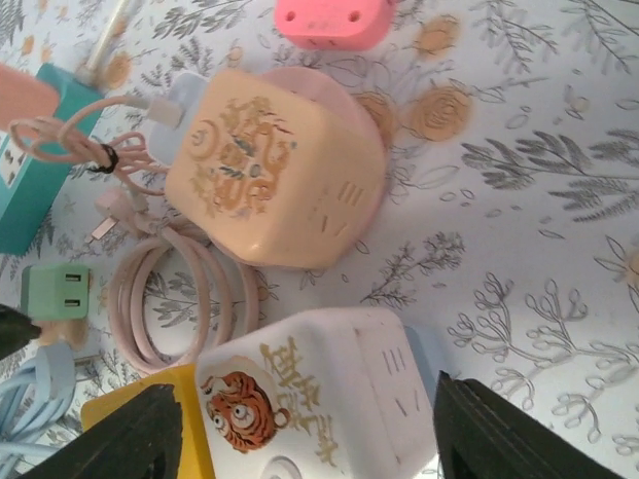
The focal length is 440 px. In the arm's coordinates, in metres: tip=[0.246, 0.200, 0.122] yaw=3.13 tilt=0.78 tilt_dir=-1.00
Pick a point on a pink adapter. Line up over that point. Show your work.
Pink adapter: pixel (325, 25)
Going straight down, the gripper lands at: (383, 387)
Offset right in the image ≈ -0.044 m
Offset up in the image ≈ 0.172 m
Image right, in the arm's axes = (cos(yaw), sin(yaw)) = (cos(3.13), sin(3.13)) = (-1.000, 0.012)
Image up, in the arm's axes = (-sin(yaw), cos(yaw)) = (-0.012, -1.000)
Move = offset right × image right + offset up × image up = -0.044 × (-1.000, 0.012) + 0.172 × (-0.012, -1.000) = (0.042, -0.173) m
New position = tip + move = (0.246, 0.200) + (0.042, -0.173) = (0.288, 0.027) m
Length of the move = √(0.042² + (-0.173)²) = 0.178 m
Lined up before moving (within 0.02 m)? 0.178 ≥ 0.02, so no
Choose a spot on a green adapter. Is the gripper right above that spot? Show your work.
Green adapter: pixel (52, 283)
Going straight down, the gripper lands at: (383, 387)
Offset right in the image ≈ -0.259 m
Offset up in the image ≈ 0.051 m
Image right, in the arm's axes = (cos(yaw), sin(yaw)) = (cos(3.13), sin(3.13)) = (-1.000, 0.012)
Image up, in the arm's axes = (-sin(yaw), cos(yaw)) = (-0.012, -1.000)
Move = offset right × image right + offset up × image up = -0.259 × (-1.000, 0.012) + 0.051 × (-0.012, -1.000) = (0.258, -0.054) m
New position = tip + move = (0.246, 0.200) + (0.258, -0.054) = (0.504, 0.146) m
Length of the move = √(0.258² + (-0.054)²) = 0.264 m
Lined up (within 0.02 m)? 0.264 ≥ 0.02, so no
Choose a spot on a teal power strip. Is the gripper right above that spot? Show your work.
Teal power strip: pixel (25, 180)
Going straight down, the gripper lands at: (383, 387)
Offset right in the image ≈ -0.303 m
Offset up in the image ≈ 0.133 m
Image right, in the arm's axes = (cos(yaw), sin(yaw)) = (cos(3.13), sin(3.13)) = (-1.000, 0.012)
Image up, in the arm's axes = (-sin(yaw), cos(yaw)) = (-0.012, -1.000)
Move = offset right × image right + offset up × image up = -0.303 × (-1.000, 0.012) + 0.133 × (-0.012, -1.000) = (0.301, -0.137) m
New position = tip + move = (0.246, 0.200) + (0.301, -0.137) = (0.547, 0.063) m
Length of the move = √(0.301² + (-0.137)²) = 0.331 m
Lined up (within 0.02 m)? 0.331 ≥ 0.02, so no
